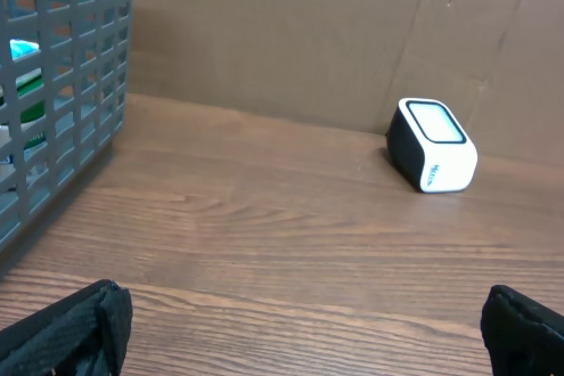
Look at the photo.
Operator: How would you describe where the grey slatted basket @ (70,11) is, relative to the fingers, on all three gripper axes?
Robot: Should be 16.3 centimeters left, 6.0 centimeters up and 21.1 centimeters forward.
